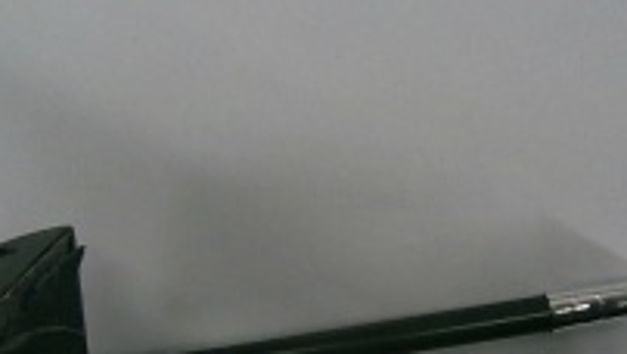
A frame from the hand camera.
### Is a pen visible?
yes

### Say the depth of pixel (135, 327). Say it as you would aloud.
eleven centimetres

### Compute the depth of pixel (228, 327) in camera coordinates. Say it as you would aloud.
eleven centimetres

